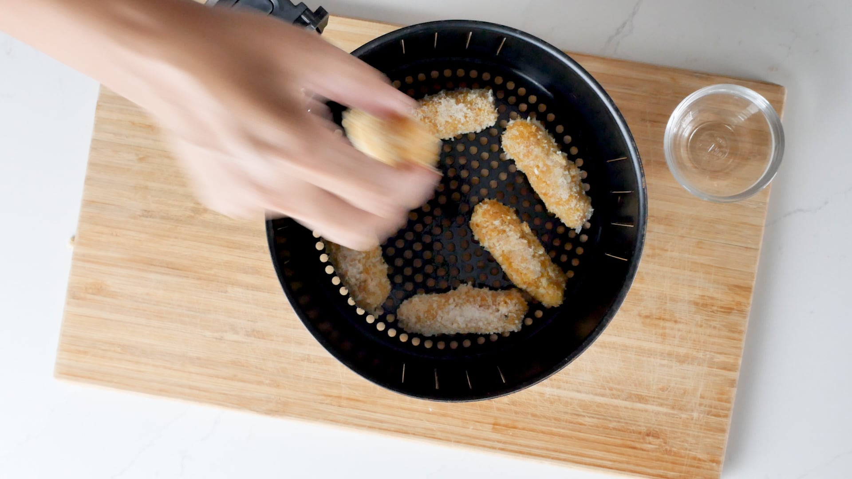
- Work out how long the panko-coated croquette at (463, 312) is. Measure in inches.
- The length of the panko-coated croquette at (463, 312) is about 2.9 inches.
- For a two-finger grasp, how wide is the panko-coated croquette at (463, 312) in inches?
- The true width of the panko-coated croquette at (463, 312) is 1.1 inches.
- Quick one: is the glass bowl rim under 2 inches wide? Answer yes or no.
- no
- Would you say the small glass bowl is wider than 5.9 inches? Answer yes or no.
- no
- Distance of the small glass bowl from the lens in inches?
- The camera sees the small glass bowl at a depth of 15.9 inches.
